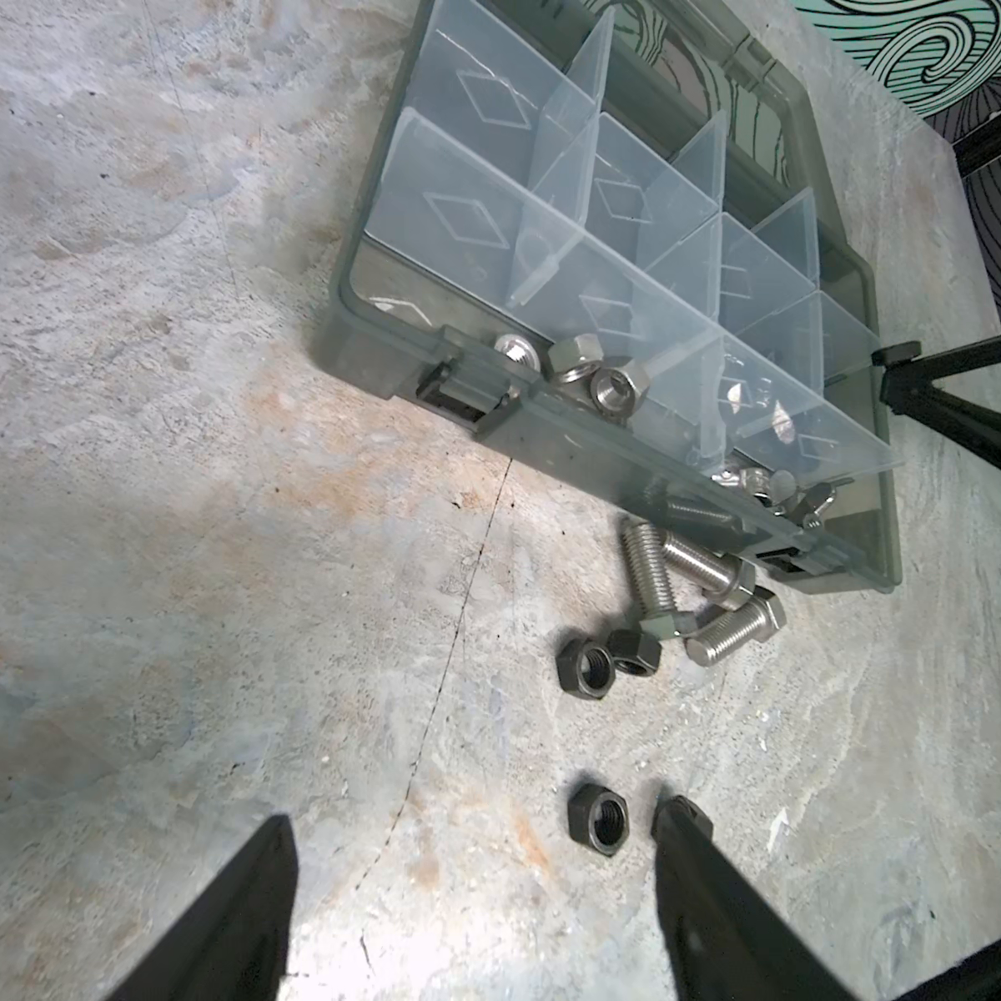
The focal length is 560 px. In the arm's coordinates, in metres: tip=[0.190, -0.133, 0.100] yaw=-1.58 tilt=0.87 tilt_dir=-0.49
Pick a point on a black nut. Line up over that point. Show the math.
Black nut: at (599, 817)
Going straight down, the gripper lands at: (322, 768)
Offset right in the picture: about 0.106 m
Offset up in the picture: about -0.023 m
Picture right, in the arm's axes = (cos(yaw), sin(yaw)) = (cos(-1.58), sin(-1.58)) = (-0.009, -1.000)
Picture up, in the arm's axes = (-sin(yaw), cos(yaw)) = (1.000, -0.009)
Move = offset right * picture right + offset up * picture up = 0.106 * (-0.009, -1.000) + (-0.023) * (1.000, -0.009) = (-0.024, -0.106) m
Goal = tip + move = (0.190, -0.133) + (-0.024, -0.106) = (0.166, -0.239) m
Distance to move = sqrt((-0.024)^2 + (-0.106)^2) = 0.109 m
Lined up to begin with (within 0.02 m)? 0.109 >= 0.02, so no
